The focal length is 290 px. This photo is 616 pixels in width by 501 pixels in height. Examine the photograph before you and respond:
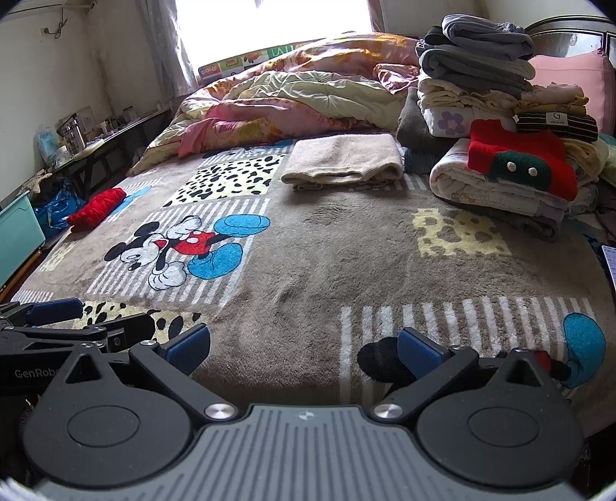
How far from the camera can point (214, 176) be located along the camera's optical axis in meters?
0.75

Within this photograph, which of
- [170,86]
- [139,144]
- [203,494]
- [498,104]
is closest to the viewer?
[203,494]

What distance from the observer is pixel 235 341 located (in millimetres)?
316

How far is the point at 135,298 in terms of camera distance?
401mm

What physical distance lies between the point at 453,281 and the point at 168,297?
0.39 meters

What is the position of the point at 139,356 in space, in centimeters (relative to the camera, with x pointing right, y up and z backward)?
(-5.1, -2.9, -7.4)

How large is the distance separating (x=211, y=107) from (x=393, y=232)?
1027mm

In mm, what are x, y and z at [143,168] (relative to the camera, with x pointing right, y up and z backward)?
(-733, 414, -1093)

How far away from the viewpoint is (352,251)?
0.40 m

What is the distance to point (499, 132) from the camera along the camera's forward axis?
1.261 feet

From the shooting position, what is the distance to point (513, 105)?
0.39m

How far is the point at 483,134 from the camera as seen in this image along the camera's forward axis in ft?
1.26

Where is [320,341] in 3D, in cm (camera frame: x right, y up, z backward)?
(1.5, -8.7, -29.9)

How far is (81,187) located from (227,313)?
161.7 centimetres

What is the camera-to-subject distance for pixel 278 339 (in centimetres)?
31.0

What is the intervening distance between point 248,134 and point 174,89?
121.4 cm

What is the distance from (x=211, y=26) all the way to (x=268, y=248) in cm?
197.3

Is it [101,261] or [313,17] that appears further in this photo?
[313,17]

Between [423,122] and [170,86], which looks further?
[170,86]

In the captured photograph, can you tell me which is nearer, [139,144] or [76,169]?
[76,169]

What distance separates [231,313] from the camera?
0.35 m

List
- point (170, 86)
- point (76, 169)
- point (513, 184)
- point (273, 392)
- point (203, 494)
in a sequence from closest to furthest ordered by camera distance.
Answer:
point (203, 494), point (273, 392), point (513, 184), point (76, 169), point (170, 86)
